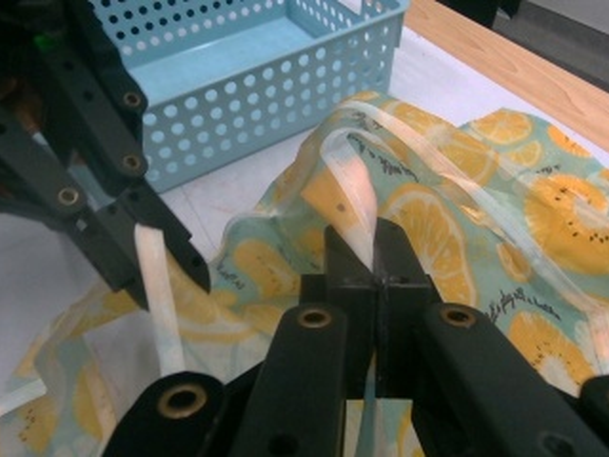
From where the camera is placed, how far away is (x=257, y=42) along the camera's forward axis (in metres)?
0.460

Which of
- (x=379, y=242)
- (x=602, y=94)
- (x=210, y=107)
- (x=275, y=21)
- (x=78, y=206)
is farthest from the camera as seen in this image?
(x=275, y=21)

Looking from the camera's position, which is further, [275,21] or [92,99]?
[275,21]

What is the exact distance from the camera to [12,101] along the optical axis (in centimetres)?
14.8

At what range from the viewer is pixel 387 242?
0.096m

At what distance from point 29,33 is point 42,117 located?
1.20 inches

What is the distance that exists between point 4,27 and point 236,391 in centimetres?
13.0

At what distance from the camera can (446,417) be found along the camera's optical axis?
2.55 inches

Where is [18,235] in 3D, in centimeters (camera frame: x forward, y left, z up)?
(32.1, 21.7, -0.5)

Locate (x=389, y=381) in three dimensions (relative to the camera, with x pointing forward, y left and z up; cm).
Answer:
(7.9, -1.6, -3.0)

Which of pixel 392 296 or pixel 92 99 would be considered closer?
pixel 392 296

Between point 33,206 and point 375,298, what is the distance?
0.098 m

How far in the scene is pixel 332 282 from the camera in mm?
82

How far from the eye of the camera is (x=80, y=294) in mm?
285

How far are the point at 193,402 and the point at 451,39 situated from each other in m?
0.517

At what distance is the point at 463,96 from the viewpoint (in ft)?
1.233

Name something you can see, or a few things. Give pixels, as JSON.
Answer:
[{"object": "lemon bag", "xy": [530, 219]}]

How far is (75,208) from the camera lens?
0.388ft
